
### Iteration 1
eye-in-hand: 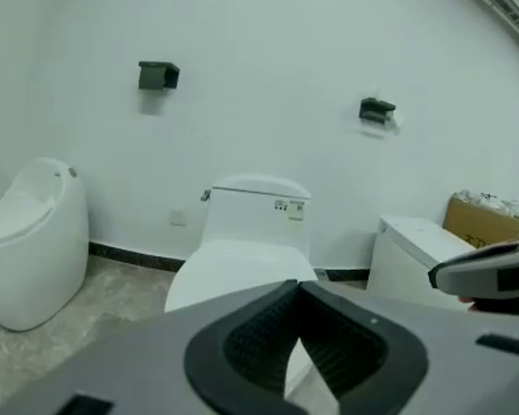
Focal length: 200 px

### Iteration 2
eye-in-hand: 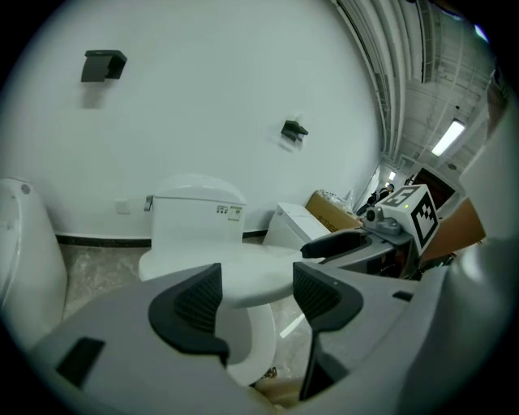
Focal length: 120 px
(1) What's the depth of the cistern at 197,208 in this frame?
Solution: 43.4 centimeters
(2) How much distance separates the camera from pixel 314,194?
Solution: 147.8 centimeters
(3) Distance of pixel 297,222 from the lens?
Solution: 87.7 centimeters
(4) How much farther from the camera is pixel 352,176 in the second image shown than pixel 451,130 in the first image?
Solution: 111.1 centimeters
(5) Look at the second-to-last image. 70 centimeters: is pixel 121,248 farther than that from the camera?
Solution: yes
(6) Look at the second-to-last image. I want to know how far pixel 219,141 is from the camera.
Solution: 96.4 centimeters
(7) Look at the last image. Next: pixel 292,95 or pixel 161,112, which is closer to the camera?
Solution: pixel 161,112
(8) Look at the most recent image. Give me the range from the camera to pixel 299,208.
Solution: 114.8 centimeters
